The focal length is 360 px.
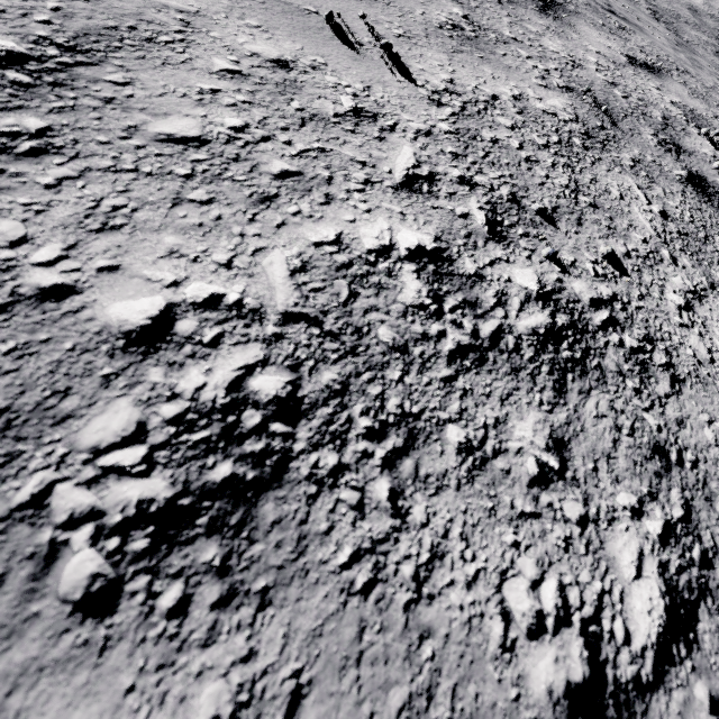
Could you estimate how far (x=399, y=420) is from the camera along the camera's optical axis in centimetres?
55

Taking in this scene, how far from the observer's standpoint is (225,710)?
34 centimetres

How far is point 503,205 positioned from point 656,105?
247 cm

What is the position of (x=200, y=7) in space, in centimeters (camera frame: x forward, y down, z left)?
(104, -102, 46)

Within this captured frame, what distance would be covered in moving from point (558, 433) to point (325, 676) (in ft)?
1.69

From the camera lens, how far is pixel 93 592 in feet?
1.14

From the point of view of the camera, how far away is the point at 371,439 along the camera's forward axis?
0.52 m

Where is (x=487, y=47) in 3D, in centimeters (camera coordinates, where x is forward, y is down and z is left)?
(180, -156, -64)

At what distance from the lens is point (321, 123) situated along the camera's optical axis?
0.93m

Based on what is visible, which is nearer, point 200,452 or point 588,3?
point 200,452

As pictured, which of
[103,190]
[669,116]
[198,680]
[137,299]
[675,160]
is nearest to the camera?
[198,680]

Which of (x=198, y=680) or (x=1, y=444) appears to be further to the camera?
(x=1, y=444)

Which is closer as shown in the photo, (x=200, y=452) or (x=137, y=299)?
(x=200, y=452)

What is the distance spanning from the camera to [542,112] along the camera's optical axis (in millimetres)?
1546

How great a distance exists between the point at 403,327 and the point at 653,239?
114cm

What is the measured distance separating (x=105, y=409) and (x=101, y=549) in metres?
0.16

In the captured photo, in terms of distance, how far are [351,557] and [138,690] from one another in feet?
0.74

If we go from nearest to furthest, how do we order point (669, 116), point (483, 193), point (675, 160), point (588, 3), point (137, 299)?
point (137, 299), point (483, 193), point (675, 160), point (669, 116), point (588, 3)

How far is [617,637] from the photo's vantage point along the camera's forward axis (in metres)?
0.49

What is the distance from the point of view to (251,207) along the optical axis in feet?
2.25

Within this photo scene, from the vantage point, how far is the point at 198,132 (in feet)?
2.46

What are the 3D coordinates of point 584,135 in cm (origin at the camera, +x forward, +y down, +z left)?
(158, -98, -99)

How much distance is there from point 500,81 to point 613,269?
112 centimetres
